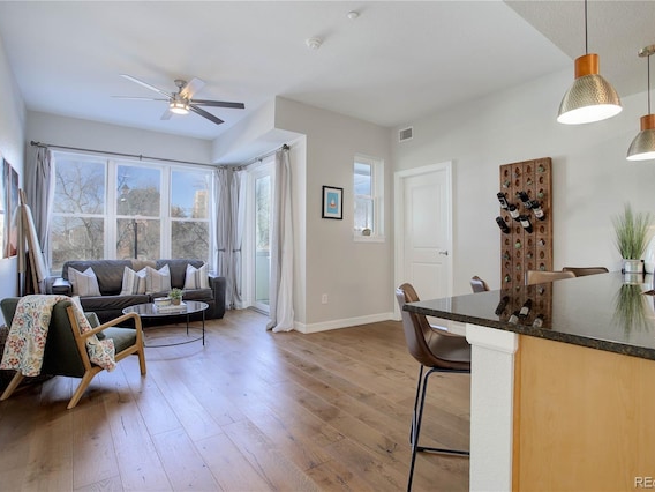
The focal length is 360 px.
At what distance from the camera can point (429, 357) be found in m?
1.63

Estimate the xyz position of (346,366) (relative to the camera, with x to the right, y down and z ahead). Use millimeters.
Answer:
(179, 1109, 3273)

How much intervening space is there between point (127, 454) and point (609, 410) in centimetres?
218

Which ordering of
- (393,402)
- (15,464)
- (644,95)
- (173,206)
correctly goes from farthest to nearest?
(173,206) > (644,95) > (393,402) > (15,464)

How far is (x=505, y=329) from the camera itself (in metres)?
0.95

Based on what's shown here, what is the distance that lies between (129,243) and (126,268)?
807 millimetres

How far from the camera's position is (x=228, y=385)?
288cm

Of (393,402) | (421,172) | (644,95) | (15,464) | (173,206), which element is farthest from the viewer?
(173,206)

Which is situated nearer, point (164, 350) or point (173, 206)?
point (164, 350)

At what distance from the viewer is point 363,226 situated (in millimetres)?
5308

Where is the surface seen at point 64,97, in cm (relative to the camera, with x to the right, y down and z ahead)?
(-328, -185, 457)

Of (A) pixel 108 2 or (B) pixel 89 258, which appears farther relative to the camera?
(B) pixel 89 258

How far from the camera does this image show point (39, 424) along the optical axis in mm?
2280

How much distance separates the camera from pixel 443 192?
4646mm

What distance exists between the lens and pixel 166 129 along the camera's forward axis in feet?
19.1

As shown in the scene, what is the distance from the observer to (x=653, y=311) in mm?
1108

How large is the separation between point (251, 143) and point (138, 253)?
8.61ft

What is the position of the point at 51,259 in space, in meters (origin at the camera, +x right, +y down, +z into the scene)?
(-3.90, 0.19, 5.19)

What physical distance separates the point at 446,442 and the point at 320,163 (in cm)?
357

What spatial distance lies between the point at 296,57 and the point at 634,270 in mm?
3426

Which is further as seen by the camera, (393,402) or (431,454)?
(393,402)

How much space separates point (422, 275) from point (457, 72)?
8.41 ft

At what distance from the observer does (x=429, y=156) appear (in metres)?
4.79
